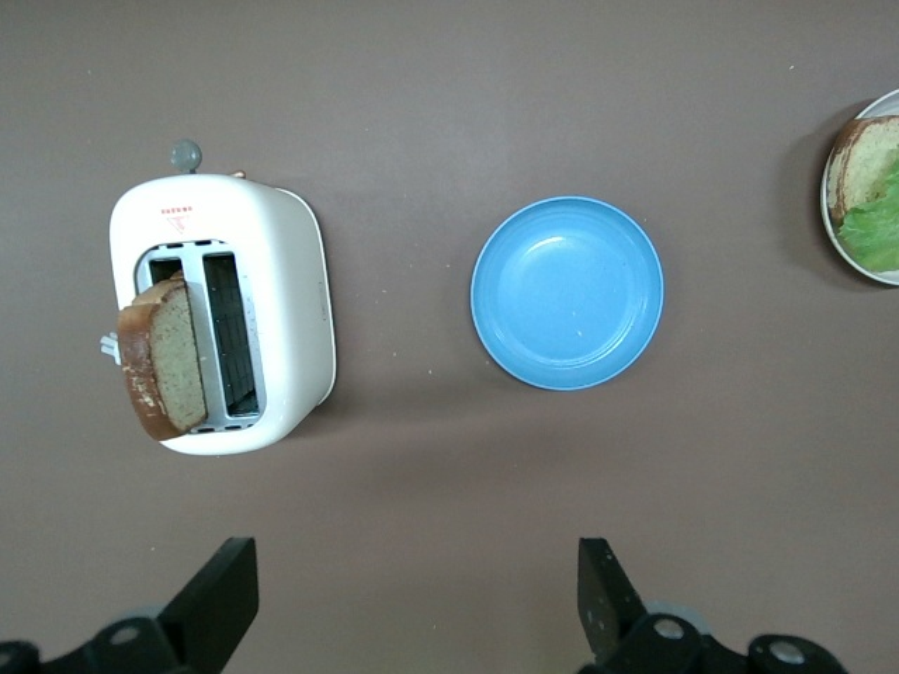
(1) Would the lettuce leaf have to shift right in the image to move horizontally toward the toaster?
A. yes B. no
Solution: B.
(2) From the camera's view, can you rule out the lettuce leaf being to the right of the toaster?
A. yes B. no
Solution: B.
